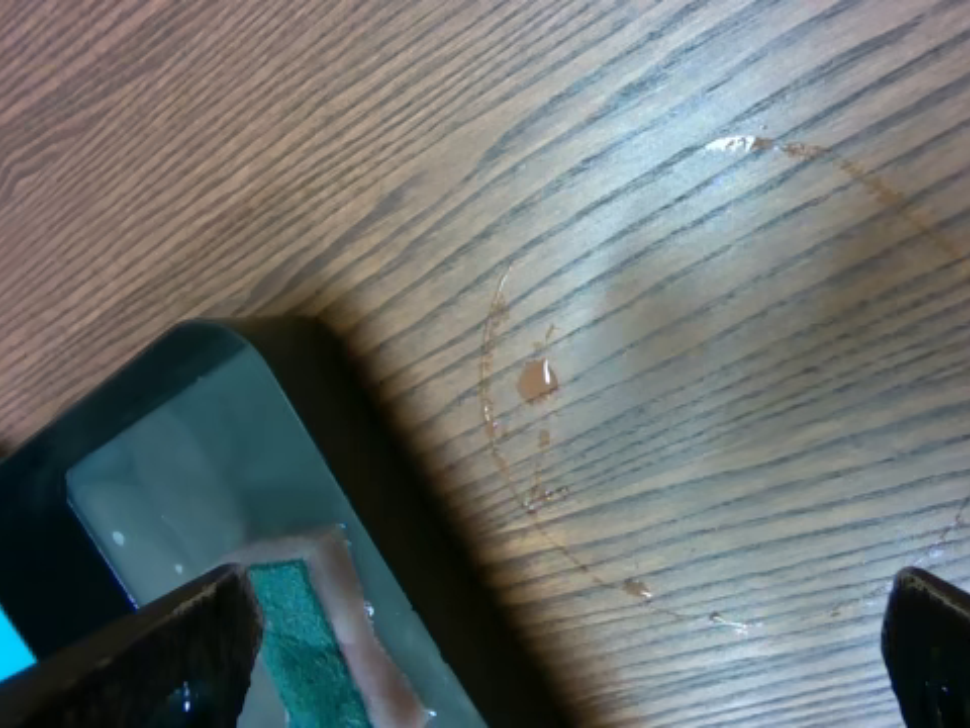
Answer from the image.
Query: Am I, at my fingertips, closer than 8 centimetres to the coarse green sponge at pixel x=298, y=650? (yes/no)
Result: no
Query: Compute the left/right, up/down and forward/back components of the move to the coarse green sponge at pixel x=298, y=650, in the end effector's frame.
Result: 10.0 centimetres to the left, 12.5 centimetres down and 10.2 centimetres forward
